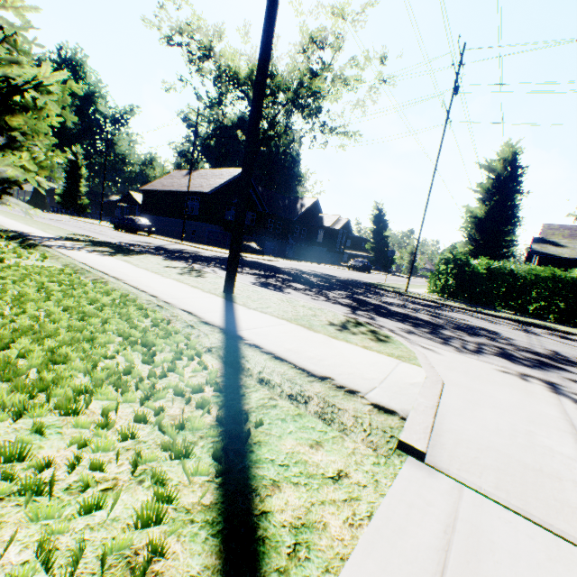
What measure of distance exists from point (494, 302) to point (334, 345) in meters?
14.5

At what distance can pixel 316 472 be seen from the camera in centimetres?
162

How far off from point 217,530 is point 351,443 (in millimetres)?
1028

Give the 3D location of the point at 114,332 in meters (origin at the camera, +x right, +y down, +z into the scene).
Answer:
(-1.81, 0.46, 3.01)

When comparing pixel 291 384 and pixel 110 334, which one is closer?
pixel 291 384

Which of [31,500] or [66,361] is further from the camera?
[66,361]

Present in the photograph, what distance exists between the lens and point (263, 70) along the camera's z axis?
5.30 meters

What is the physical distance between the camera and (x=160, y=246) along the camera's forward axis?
685 inches

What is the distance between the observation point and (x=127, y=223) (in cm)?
2823

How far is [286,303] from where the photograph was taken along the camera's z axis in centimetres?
595

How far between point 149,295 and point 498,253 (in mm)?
21825

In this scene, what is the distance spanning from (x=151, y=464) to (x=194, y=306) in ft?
10.2

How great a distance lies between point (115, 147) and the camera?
78625 mm

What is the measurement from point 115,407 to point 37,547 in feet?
2.85

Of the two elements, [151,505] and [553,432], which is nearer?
[151,505]

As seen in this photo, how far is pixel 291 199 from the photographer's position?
4991cm

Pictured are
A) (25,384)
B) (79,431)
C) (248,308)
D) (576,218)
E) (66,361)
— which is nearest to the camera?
(79,431)

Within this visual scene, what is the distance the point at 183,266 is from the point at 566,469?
29.3 ft

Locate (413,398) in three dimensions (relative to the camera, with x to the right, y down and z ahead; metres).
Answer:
(1.11, 0.98, 2.57)

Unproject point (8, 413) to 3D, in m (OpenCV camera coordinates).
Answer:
(-1.60, 0.71, 1.65)

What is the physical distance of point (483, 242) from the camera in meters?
20.0

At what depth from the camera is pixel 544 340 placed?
26.0ft

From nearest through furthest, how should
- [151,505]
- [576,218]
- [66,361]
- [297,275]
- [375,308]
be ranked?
[151,505]
[66,361]
[375,308]
[297,275]
[576,218]
